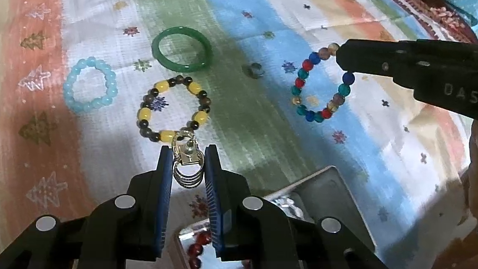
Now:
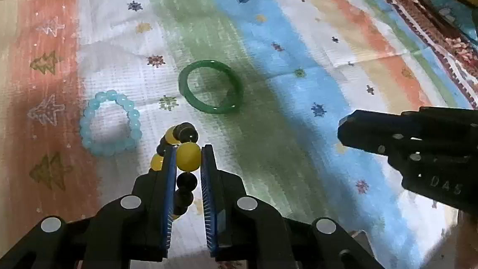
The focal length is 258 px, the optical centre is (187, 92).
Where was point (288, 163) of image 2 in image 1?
[258, 114]
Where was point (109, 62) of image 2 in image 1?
[90, 35]
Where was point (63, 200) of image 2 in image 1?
[49, 153]
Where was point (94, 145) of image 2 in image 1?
[76, 104]
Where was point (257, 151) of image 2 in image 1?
[226, 103]
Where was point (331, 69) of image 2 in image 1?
[302, 32]
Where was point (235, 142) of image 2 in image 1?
[204, 96]
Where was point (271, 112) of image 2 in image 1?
[240, 69]
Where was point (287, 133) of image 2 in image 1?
[256, 87]
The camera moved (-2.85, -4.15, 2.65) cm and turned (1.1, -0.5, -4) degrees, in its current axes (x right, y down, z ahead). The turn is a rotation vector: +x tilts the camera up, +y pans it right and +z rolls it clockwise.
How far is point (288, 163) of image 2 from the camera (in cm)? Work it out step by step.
Same point in image 1: (258, 114)
Lens distortion: too large to triangulate
Depth by eye ≈ 25.9 cm
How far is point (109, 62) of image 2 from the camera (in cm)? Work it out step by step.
Same point in image 1: (90, 35)
Lens distortion: too large to triangulate
Depth by eye ≈ 29.4 cm
